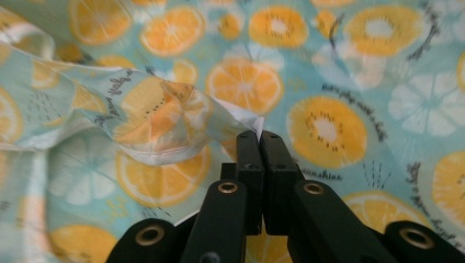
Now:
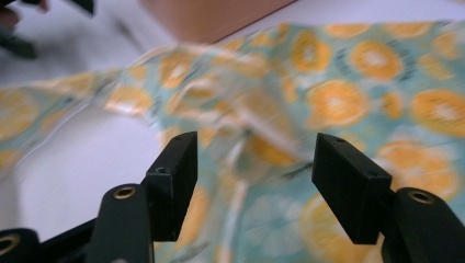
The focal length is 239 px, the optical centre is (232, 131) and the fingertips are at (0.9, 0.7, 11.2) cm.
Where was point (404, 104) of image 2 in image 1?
[243, 23]
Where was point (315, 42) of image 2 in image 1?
out of view
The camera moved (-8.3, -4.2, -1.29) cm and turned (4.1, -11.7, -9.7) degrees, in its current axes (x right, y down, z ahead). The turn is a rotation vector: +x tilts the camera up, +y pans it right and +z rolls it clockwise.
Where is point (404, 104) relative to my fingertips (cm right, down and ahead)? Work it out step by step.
Same point in image 1: (243, 23)
Lens distortion: small
With the camera's turn undone = (243, 23) rotated by (-4.1, 11.7, 9.7) degrees = (309, 47)
Shift in x = 309 - 404 = -95 px
Pixels from centre = 309 - 232 = 77 px
Depth = (focal length * move right - pixels from centre * move ahead) / shift = (239 * (-8.3) - 77 * (-1.29)) / (-95) = (-1983.7 - (-99.33)) / (-95) = -1884.37 / (-95) = 19.8 cm
Right of the camera ~ 14.4 cm
Down from the camera ~ -2.2 cm
From the fingertips = (right, down, depth) - fingertips = (14.4, -2.2, 19.8) - (0.9, 0.7, 11.2) = (13.5, -2.9, 8.6) cm
Is that point where the fingertips would close? no
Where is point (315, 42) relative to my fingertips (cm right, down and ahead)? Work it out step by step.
Same point in image 1: out of view, so can't triangulate
Depth ~ 24.4 cm
Right of the camera = (x - centre x) * depth / focal length = (315 - 232) * 24.4 / 239 = 8.5 cm
Down from the camera = (y - centre y) * depth / focal length = (42 - 131) * 24.4 / 239 = -9.1 cm
From the fingertips = (right, down, depth) - fingertips = (8.5, -9.1, 24.4) - (0.9, 0.7, 11.2) = (7.6, -9.8, 13.2) cm
Is that point where the fingertips would close? no
